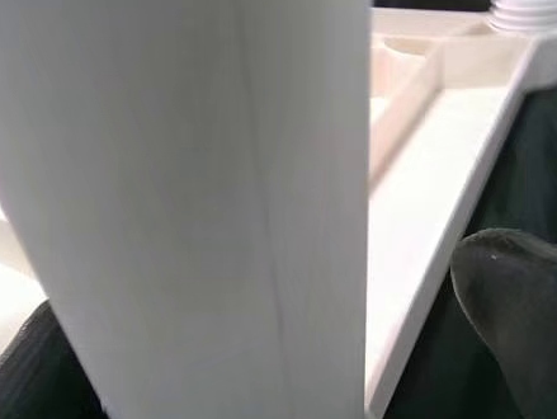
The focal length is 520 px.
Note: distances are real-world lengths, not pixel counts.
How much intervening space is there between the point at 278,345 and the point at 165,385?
1.3cm

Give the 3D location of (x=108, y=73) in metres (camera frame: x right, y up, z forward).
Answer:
(-0.014, 0.011, 0.043)

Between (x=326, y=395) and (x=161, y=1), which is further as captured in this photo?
(x=326, y=395)

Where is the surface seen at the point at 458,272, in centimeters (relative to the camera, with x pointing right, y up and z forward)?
(3.4, -1.2, 9.7)

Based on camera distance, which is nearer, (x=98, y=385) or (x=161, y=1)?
(x=161, y=1)

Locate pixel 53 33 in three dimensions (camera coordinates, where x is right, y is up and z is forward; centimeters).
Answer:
(-1.8, 1.4, 4.1)

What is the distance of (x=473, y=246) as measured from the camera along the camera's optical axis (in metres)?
0.096

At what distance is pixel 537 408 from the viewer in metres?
0.072

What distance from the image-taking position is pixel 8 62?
0.147 ft

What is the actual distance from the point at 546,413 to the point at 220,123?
59 millimetres

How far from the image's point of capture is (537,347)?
0.072 metres

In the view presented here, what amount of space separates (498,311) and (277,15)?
0.060 m

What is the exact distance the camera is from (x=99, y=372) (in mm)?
60

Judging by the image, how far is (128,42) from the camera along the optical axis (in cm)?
4.2

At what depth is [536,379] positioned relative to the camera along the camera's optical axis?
72 mm

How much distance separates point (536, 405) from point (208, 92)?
0.205ft

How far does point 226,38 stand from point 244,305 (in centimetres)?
2.6

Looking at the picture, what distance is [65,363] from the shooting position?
0.201 feet

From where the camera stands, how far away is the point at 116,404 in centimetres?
6.1
